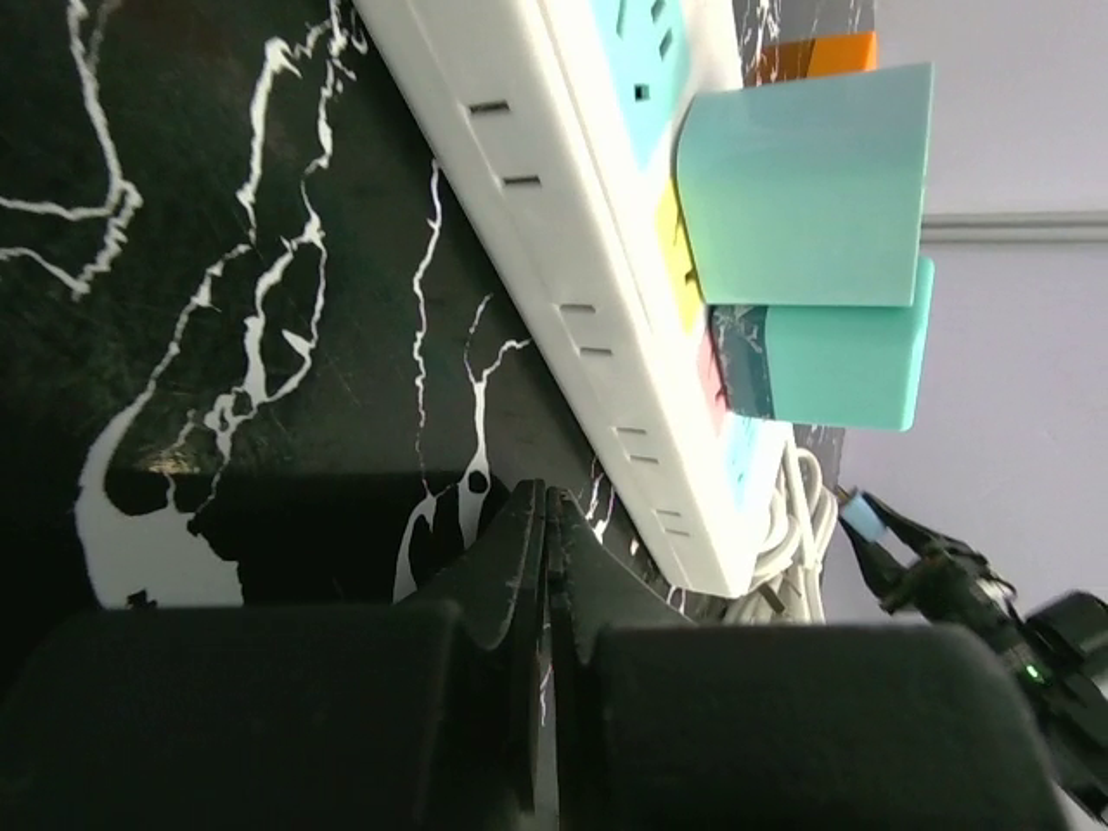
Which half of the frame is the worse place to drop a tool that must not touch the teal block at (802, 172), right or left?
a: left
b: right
b
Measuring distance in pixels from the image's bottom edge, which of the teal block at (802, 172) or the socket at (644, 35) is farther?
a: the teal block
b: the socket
b
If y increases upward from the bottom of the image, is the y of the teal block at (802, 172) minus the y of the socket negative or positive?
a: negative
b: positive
a
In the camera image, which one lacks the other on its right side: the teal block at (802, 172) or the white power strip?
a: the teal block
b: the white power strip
a
